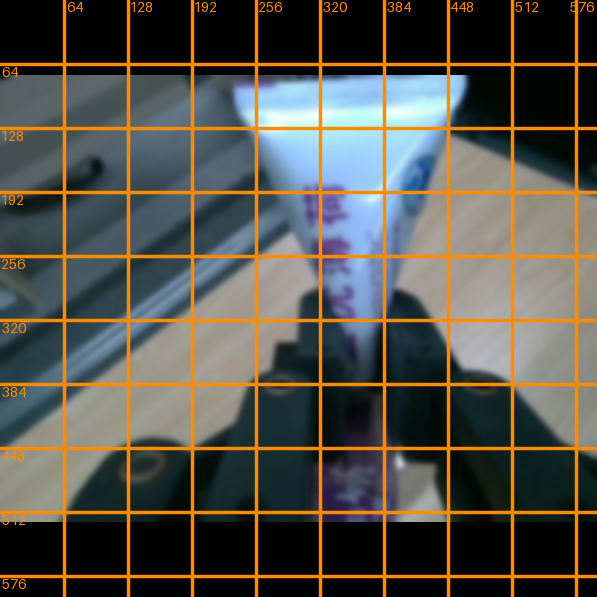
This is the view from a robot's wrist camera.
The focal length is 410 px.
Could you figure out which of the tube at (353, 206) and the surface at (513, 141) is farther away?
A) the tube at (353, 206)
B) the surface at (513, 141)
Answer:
B
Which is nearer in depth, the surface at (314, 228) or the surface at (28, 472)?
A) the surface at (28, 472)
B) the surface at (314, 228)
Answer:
B
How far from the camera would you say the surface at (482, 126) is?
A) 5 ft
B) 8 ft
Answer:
A
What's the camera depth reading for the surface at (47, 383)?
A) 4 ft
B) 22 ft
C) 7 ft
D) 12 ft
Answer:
A
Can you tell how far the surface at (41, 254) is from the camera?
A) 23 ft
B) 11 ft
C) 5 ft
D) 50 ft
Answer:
C
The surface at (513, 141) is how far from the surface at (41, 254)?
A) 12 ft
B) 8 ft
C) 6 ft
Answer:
C
